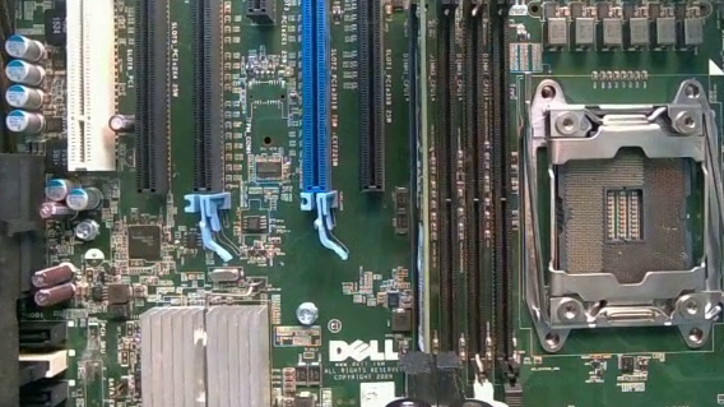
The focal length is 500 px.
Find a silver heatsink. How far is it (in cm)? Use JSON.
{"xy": [205, 355], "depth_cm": 18.2}
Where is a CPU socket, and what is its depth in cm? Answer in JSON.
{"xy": [625, 204], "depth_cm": 19.1}
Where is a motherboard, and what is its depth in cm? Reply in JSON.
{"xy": [354, 123], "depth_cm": 19.1}
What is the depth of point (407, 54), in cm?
19.2
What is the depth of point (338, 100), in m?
0.191
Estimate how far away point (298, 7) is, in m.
0.191
